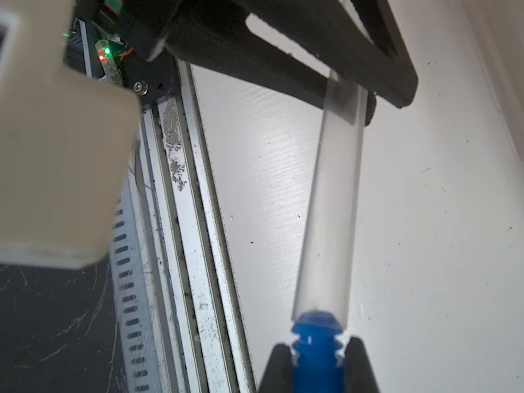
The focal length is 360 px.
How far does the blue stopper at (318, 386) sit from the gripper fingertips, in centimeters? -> ~1.2 cm
